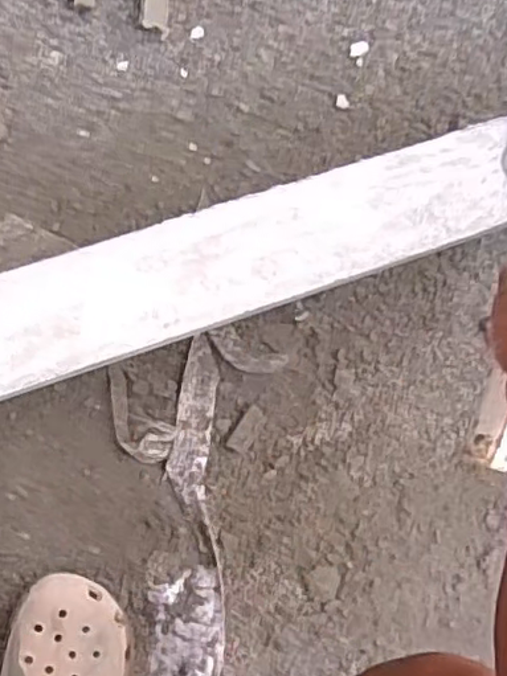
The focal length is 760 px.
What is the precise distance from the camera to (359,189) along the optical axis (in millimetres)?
585

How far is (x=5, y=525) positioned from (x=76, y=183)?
1.078 feet

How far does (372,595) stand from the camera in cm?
75.1

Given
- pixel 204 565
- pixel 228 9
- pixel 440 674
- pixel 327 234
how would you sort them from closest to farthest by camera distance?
pixel 440 674 < pixel 327 234 < pixel 204 565 < pixel 228 9

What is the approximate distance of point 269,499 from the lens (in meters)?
0.742

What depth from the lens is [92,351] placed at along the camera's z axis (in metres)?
0.499

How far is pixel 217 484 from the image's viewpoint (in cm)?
73.4

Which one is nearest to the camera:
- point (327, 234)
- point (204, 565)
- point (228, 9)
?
point (327, 234)

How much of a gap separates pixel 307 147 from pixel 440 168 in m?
0.220

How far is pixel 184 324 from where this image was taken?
525 millimetres

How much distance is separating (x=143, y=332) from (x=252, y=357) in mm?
258

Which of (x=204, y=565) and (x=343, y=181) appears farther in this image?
(x=204, y=565)

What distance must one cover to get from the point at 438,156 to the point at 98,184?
309 mm

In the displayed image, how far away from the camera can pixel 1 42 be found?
27.89 inches

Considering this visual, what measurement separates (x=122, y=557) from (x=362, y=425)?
27.6cm

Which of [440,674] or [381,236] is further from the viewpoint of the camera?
[381,236]

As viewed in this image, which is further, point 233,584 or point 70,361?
point 233,584

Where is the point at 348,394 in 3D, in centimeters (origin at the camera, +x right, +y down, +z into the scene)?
(9.4, 6.0, 78.5)

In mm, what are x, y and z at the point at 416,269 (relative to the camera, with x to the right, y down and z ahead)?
(165, -67, 829)

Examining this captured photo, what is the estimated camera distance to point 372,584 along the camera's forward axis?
75.4cm

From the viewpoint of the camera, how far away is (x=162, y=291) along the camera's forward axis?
522 mm

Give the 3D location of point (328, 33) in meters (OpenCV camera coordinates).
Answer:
(0.071, -0.301, 0.828)

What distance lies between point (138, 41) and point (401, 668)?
0.606 meters
